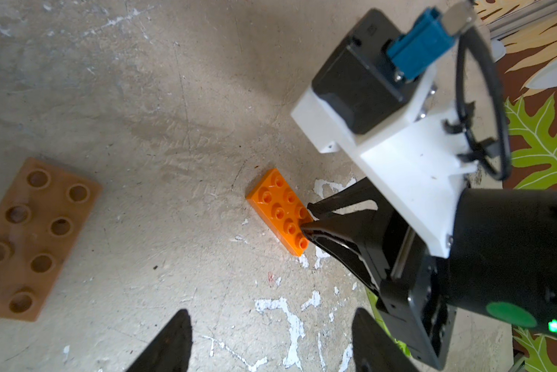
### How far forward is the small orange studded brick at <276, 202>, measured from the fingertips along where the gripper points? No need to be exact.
4 inches

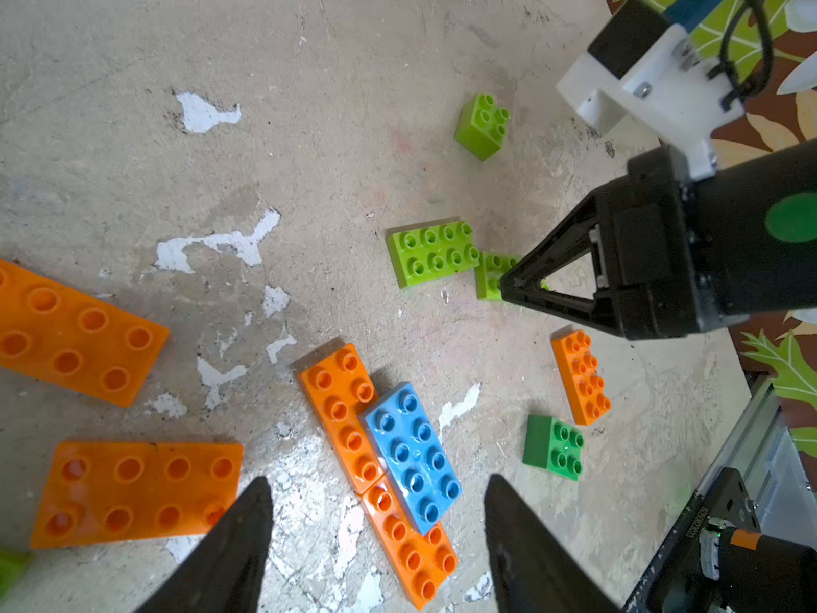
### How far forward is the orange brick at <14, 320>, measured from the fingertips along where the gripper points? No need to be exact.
2 inches

